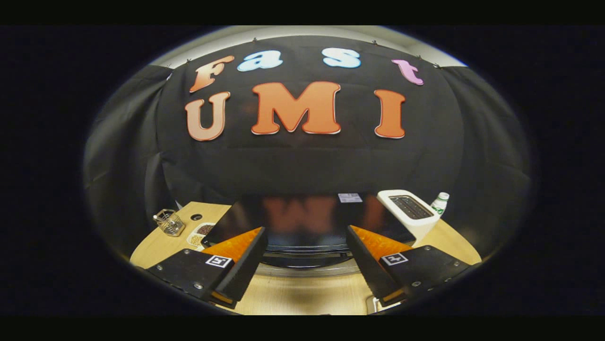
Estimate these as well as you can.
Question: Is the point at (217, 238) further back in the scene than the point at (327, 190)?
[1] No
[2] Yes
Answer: [1] No

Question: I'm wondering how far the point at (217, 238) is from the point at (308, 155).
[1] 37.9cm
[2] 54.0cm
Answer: [2] 54.0cm

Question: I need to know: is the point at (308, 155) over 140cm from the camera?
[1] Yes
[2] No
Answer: [2] No

